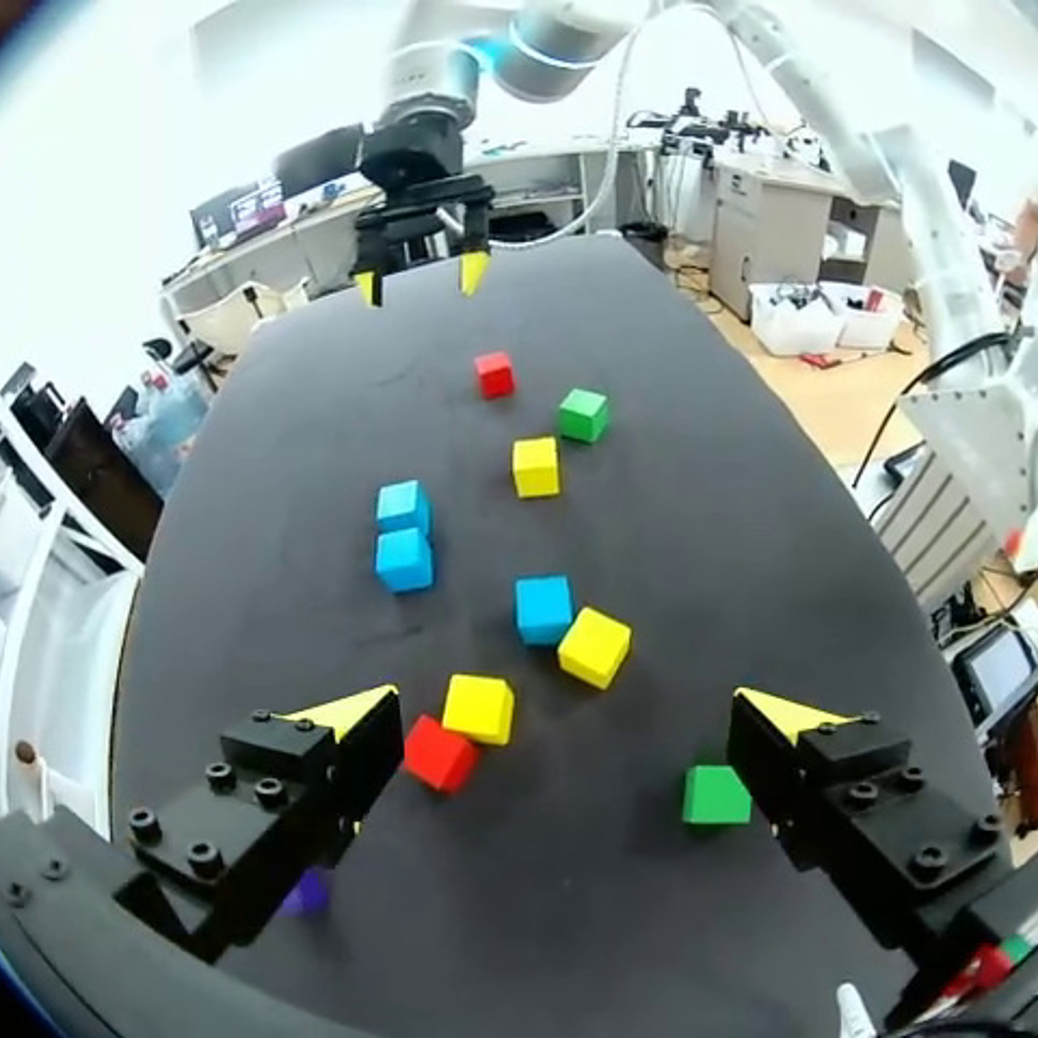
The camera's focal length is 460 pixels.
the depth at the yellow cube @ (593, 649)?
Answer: 9.4 inches.
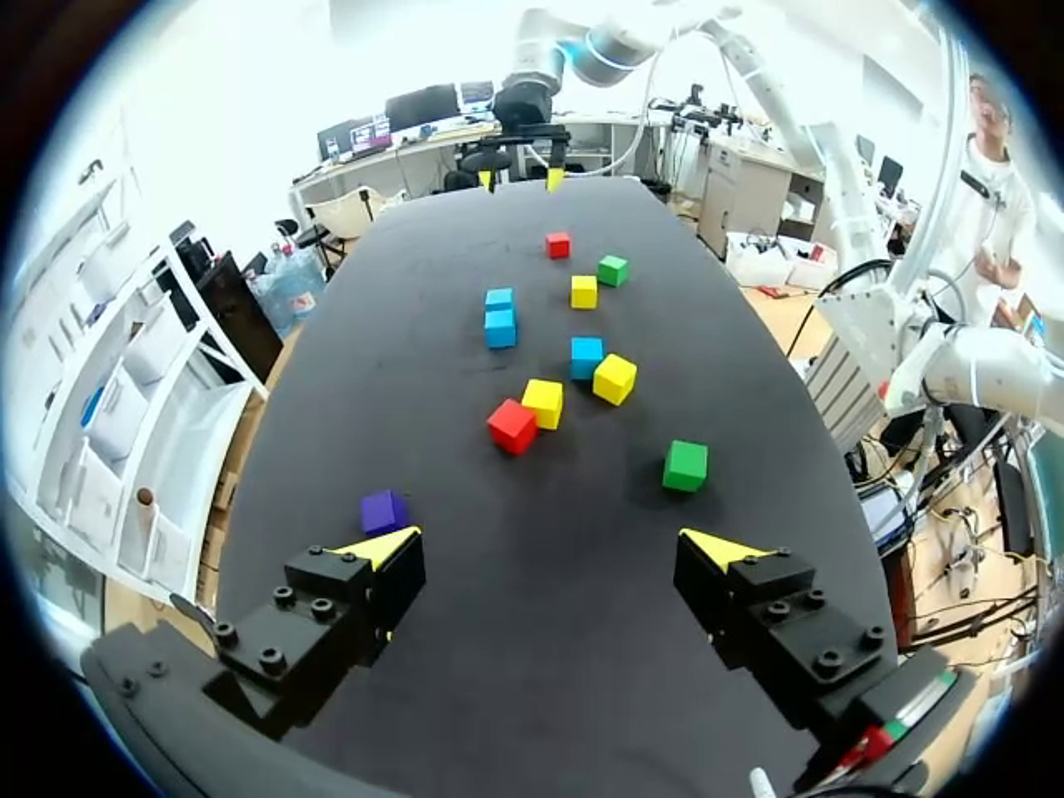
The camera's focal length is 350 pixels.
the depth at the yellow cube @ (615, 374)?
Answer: 12.4 inches.
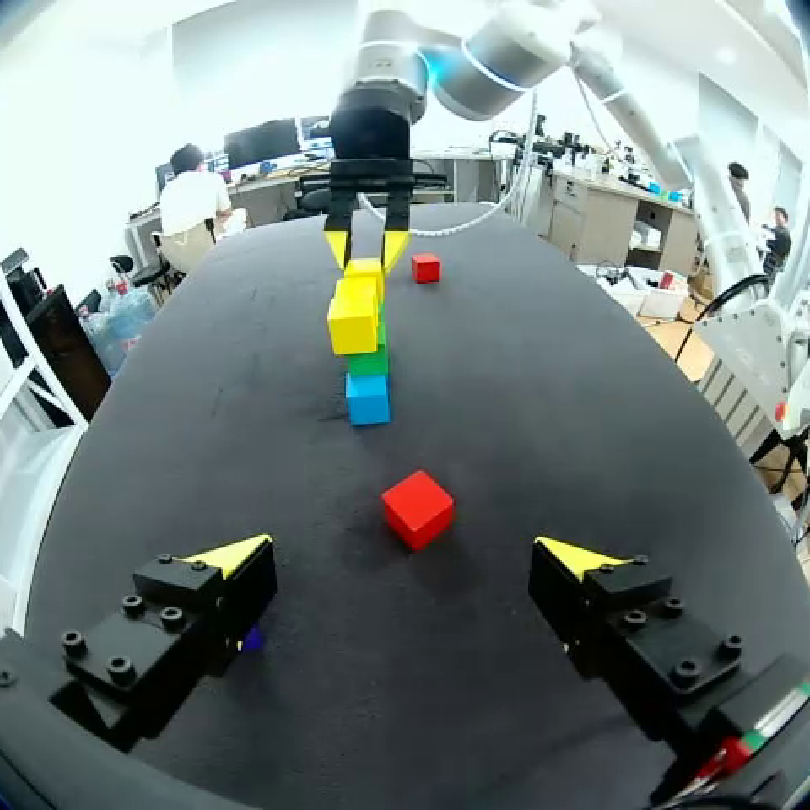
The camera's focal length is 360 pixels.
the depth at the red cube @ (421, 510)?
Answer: 7.6 inches.
